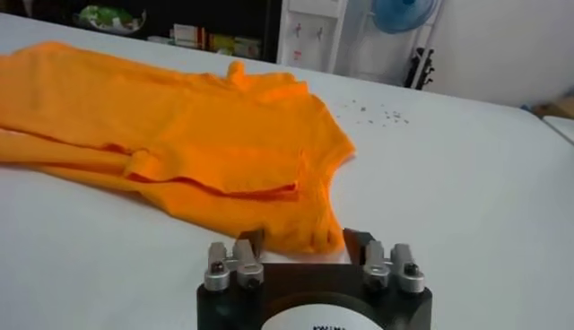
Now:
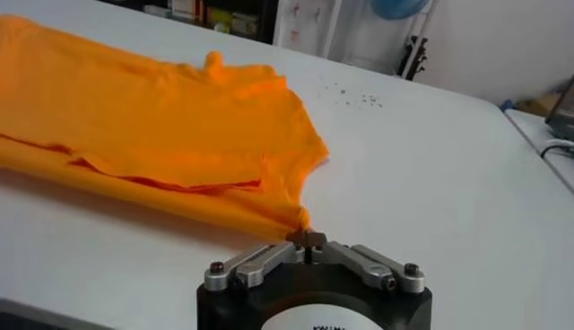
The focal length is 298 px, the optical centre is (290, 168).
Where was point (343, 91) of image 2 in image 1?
[360, 108]
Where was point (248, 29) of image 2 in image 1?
[251, 52]
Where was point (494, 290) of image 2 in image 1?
out of view
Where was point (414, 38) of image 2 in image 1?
[421, 50]
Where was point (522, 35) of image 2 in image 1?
[531, 40]
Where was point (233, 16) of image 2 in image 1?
[235, 41]
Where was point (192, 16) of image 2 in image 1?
[194, 44]
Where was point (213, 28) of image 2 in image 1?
[216, 52]
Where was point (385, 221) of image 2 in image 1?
[441, 265]
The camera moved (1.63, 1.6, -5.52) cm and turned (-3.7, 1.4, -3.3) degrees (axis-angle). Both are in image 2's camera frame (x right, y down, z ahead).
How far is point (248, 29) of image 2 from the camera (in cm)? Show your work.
Same point in image 1: (251, 52)
Lens distortion: small
Without the rotation = (251, 52) rotated by (3.7, -1.4, 3.3) degrees = (250, 26)
Shift in y = 26 - 29 = -3 px, too small to triangulate
Depth ≈ 173.4 cm
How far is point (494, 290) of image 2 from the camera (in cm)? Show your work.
Same point in image 1: out of view, so can't triangulate
Depth ≈ 27.0 cm
